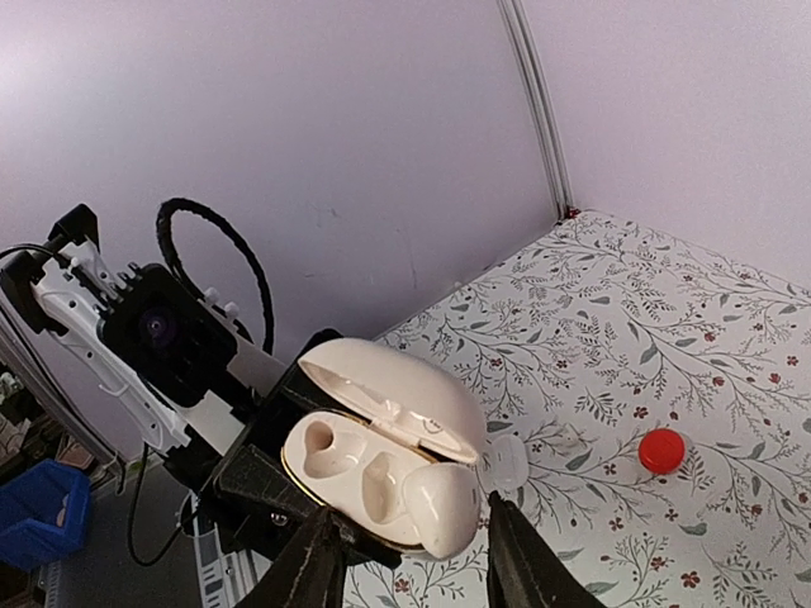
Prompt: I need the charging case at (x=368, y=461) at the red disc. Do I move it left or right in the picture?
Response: Right.

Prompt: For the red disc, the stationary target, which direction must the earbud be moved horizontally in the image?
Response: Right.

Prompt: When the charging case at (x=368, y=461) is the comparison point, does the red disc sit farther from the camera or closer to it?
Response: Farther.

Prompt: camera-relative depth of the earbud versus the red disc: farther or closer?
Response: Closer.

